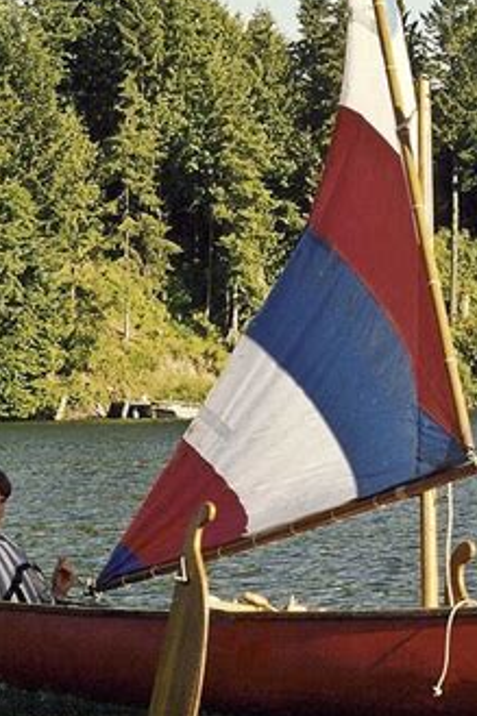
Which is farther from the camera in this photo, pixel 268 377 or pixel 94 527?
pixel 94 527

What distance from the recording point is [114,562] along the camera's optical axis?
17.6 meters

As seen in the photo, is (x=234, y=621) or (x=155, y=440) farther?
(x=155, y=440)

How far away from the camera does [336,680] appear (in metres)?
14.6

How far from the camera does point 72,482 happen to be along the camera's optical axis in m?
47.8

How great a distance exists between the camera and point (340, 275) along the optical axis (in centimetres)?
1581

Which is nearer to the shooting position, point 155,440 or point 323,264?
point 323,264

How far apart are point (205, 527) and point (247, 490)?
55 cm

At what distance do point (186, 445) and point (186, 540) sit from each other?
4.84 feet

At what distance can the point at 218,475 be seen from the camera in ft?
53.6

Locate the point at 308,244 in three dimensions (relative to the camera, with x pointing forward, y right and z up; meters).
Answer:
(16.08, 0.58, 0.94)

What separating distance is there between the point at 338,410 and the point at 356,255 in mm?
1259

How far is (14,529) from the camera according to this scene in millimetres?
35582

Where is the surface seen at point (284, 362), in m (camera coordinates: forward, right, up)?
(16.06, 0.38, -0.04)

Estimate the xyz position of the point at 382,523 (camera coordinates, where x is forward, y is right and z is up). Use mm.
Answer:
(38445, 2838, -3266)

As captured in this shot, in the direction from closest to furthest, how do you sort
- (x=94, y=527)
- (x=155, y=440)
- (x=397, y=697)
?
(x=397, y=697), (x=94, y=527), (x=155, y=440)

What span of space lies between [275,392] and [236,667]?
7.50ft

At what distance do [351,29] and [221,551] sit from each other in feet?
14.6

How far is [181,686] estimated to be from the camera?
50.1 feet

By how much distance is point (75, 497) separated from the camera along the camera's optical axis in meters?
42.9

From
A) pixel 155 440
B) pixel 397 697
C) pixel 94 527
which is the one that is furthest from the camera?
pixel 155 440

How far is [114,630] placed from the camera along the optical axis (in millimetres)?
16168

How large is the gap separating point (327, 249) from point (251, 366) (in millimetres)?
1211
